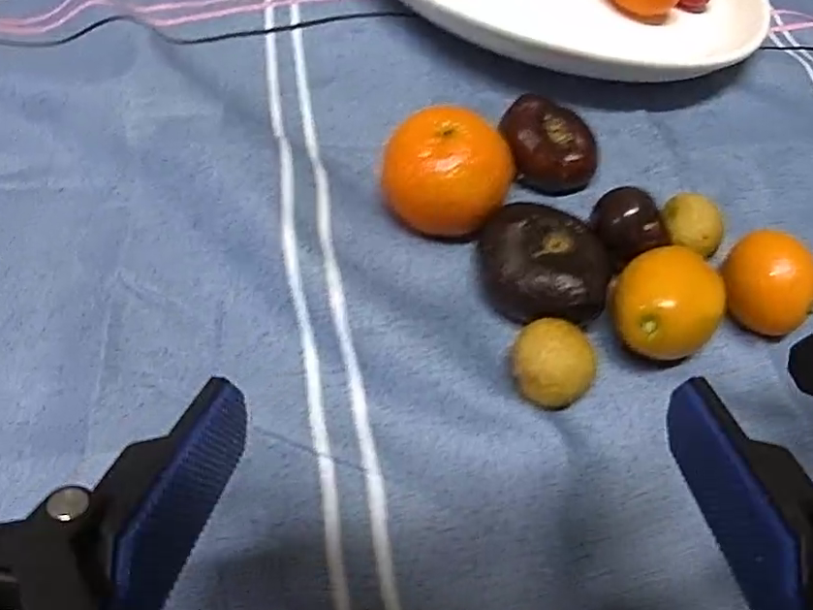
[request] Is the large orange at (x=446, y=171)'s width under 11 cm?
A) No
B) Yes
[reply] B
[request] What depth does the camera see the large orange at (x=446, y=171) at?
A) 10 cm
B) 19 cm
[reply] B
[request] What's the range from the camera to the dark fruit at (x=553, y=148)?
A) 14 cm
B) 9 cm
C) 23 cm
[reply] C
